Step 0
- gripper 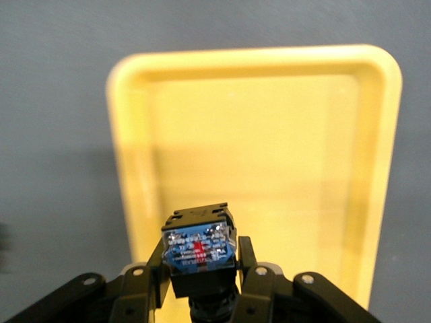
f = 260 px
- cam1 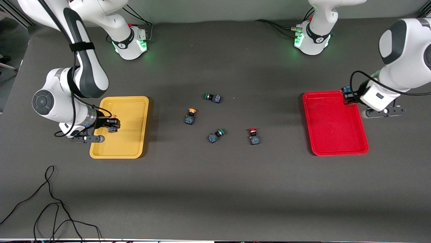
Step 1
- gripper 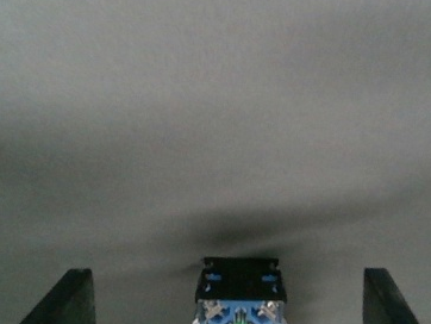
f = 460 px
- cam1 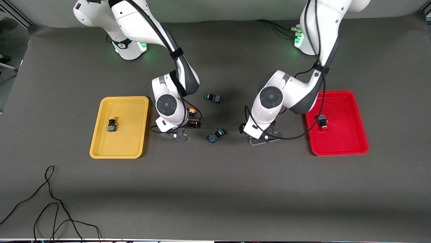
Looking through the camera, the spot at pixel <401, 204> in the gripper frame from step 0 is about 29.0 centimeters away.
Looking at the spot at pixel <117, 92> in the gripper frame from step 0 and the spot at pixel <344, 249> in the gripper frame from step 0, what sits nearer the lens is the spot at pixel <117, 92> in the gripper frame from step 0.
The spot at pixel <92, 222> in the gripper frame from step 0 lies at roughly 32.2 centimeters from the camera.
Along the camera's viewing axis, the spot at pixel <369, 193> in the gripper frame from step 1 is 18.9 centimeters out.
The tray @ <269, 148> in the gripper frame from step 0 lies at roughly 27.8 centimeters from the camera.
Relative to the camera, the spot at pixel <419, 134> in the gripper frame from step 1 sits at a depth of 17.8 centimeters.
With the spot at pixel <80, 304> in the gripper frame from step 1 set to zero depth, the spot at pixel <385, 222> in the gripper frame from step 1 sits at 4.6 centimeters.
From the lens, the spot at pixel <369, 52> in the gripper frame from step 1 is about 16.8 centimeters away.
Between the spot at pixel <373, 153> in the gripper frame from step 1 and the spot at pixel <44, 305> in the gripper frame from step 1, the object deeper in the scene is the spot at pixel <373, 153> in the gripper frame from step 1.
